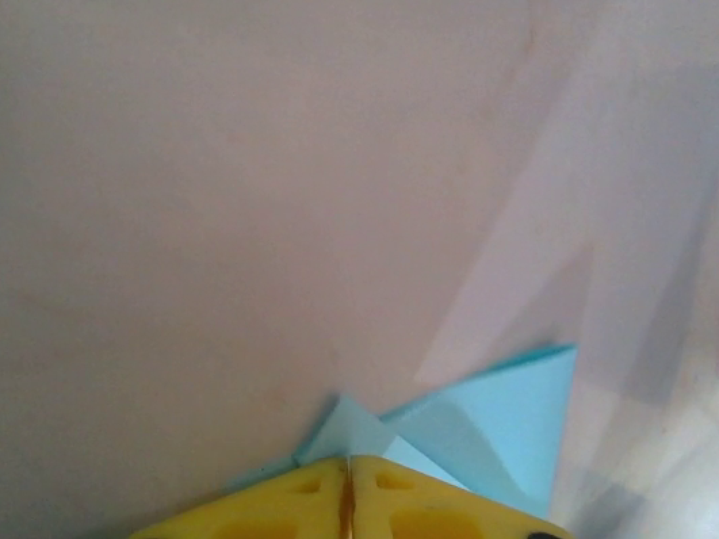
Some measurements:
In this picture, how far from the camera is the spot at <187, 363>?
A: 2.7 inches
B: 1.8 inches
A: 2.7 inches
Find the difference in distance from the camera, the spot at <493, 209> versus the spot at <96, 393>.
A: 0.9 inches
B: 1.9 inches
B: 1.9 inches
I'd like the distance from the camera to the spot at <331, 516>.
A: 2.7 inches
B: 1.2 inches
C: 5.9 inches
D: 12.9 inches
A: 2.7 inches
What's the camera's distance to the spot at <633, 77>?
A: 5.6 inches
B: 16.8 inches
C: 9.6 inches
A: 5.6 inches
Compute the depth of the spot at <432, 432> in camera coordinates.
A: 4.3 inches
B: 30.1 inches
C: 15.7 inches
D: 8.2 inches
A: 4.3 inches
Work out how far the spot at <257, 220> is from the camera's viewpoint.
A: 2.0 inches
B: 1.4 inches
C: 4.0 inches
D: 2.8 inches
D: 2.8 inches
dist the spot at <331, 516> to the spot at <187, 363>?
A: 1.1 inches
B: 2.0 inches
A: 1.1 inches
